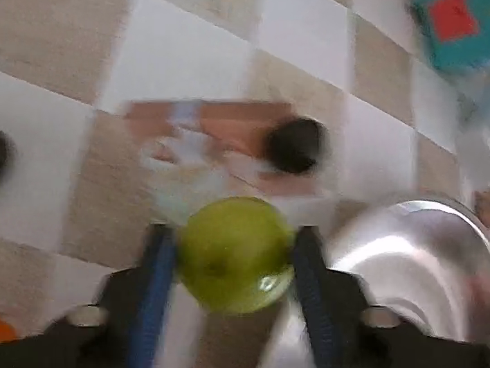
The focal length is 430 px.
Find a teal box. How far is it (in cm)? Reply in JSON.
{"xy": [480, 16], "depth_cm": 26.4}
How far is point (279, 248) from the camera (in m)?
0.110
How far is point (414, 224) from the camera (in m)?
0.220
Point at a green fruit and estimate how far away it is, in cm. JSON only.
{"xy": [234, 244], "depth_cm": 10.7}
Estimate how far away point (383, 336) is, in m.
0.069
